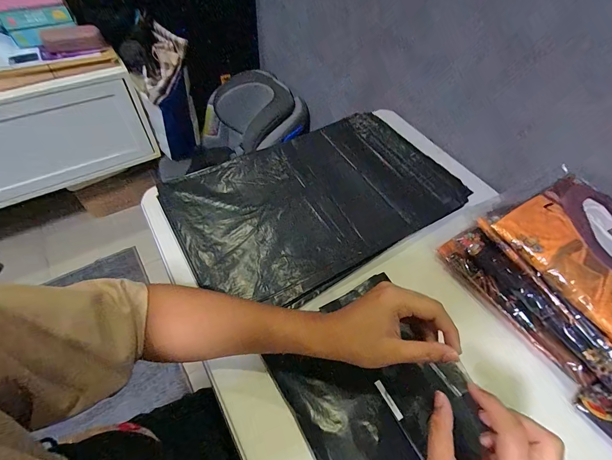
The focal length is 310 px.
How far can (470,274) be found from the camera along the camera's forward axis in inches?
18.50

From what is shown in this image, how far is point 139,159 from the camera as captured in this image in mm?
1235

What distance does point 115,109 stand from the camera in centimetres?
108.6

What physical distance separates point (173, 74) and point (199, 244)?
840 mm

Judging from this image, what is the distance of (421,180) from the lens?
0.584 meters

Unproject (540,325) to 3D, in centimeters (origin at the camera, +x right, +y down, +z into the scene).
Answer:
(30.6, 12.5, 40.8)

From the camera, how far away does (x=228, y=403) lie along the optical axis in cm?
37.7

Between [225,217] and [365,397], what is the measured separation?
33.7 cm

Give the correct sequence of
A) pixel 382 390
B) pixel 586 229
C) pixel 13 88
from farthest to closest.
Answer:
pixel 13 88 > pixel 586 229 > pixel 382 390

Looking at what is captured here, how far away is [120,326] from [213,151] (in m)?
1.089

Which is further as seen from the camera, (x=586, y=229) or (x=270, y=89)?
(x=270, y=89)

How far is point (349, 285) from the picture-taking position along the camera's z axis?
47.6 cm

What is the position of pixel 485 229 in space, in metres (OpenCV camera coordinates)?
(0.252, -0.001, 0.438)

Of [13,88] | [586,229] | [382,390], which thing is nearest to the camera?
[382,390]

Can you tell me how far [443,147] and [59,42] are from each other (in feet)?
4.129

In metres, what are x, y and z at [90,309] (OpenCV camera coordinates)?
(-0.221, 0.082, 0.321)

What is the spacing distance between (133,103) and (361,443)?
1201 mm

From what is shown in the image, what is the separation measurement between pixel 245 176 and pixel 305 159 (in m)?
0.124

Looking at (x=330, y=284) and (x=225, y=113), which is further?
(x=225, y=113)

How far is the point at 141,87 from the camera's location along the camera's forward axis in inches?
41.73

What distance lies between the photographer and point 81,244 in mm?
1447

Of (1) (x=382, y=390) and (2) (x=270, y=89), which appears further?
(2) (x=270, y=89)

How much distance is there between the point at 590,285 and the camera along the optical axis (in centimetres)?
36.2
